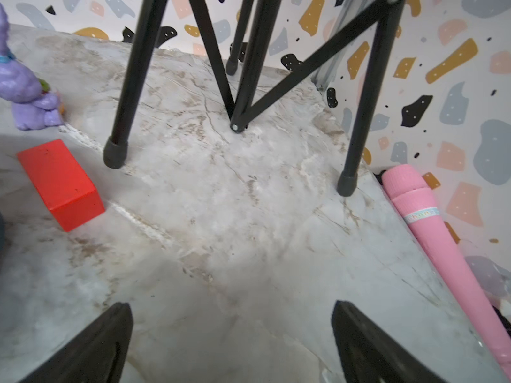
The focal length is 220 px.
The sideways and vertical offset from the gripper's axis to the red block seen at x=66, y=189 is 11.1 cm to the left and 2.5 cm up.
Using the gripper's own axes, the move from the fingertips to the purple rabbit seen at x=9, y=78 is 17.5 cm to the left, 8.6 cm up and 12.0 cm forward.
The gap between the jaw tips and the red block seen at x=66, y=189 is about 13.1 cm.
